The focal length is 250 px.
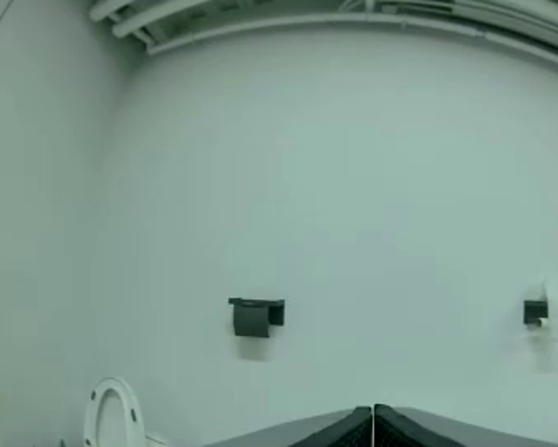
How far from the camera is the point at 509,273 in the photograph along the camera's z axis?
67.3cm

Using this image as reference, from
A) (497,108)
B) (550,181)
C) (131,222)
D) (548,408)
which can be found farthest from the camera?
(131,222)

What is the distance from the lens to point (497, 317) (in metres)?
0.643

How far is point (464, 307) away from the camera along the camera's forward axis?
0.699m

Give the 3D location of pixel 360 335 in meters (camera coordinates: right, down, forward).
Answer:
(0.274, 0.395, 0.792)

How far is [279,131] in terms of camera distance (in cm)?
111.9

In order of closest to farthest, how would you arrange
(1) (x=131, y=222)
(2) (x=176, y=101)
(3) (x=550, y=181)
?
(3) (x=550, y=181) → (1) (x=131, y=222) → (2) (x=176, y=101)

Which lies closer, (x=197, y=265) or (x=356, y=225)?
(x=356, y=225)

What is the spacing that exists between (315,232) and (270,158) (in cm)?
37.9

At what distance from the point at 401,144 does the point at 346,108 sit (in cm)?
29.1

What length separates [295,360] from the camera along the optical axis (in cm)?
83.8

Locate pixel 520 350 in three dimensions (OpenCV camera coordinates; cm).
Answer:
(89.8, 45.3, 56.8)

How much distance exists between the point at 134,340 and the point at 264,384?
0.654 m

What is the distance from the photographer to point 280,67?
1.234 m

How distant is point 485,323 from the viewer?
2.140 ft

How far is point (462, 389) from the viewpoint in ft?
1.988

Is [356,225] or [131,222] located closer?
[356,225]

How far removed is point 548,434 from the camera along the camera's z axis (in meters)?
0.382

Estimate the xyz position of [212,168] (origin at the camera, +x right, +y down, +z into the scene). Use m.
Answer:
(-0.292, -0.244, 1.165)

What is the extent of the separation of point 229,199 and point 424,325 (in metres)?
0.919

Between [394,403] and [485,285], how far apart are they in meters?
0.577

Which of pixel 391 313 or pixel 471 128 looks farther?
pixel 471 128

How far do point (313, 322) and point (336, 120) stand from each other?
83.5 cm
